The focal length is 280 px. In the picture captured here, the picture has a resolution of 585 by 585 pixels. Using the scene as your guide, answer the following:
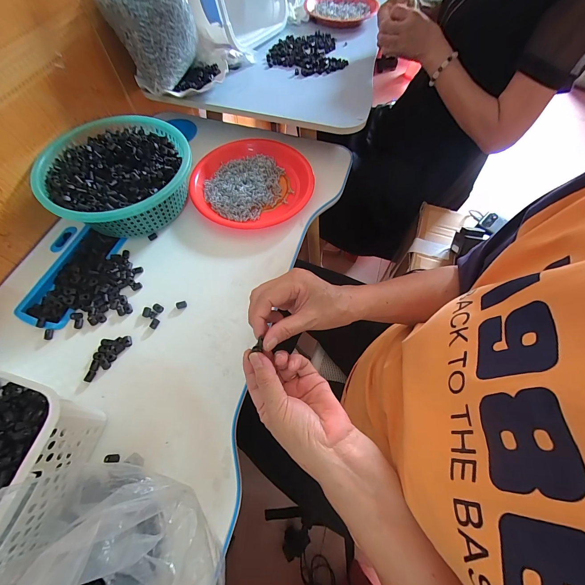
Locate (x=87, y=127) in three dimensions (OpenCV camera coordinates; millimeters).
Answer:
(-387, -310, 525)

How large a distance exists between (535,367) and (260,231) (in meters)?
0.402

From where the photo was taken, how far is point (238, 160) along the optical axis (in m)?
0.571

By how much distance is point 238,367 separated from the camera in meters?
0.395

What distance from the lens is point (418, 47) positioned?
601mm

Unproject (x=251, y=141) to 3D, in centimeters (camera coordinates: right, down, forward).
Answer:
(-8.7, -32.0, 58.9)

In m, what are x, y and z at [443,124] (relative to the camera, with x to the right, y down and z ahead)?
(0.374, -0.416, 0.690)

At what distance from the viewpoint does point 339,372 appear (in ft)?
1.845

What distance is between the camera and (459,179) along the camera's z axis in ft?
2.552

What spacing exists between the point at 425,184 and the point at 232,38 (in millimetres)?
614

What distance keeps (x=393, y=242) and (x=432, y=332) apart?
77.2 centimetres

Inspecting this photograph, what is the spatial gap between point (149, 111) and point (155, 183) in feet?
1.156

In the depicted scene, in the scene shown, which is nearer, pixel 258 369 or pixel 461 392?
pixel 461 392

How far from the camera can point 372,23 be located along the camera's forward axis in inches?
31.54

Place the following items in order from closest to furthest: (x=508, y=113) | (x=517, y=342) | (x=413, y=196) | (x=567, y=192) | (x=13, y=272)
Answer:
(x=517, y=342) < (x=567, y=192) < (x=13, y=272) < (x=508, y=113) < (x=413, y=196)

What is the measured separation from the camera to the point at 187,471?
342mm

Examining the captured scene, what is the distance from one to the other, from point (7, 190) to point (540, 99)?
0.963 m

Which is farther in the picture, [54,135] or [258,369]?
[54,135]

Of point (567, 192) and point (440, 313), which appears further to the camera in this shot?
point (440, 313)

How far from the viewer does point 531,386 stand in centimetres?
16.4

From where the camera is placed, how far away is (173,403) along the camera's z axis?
0.375 metres

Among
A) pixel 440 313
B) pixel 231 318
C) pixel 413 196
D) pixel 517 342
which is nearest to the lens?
pixel 517 342

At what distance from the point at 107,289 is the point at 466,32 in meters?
0.856
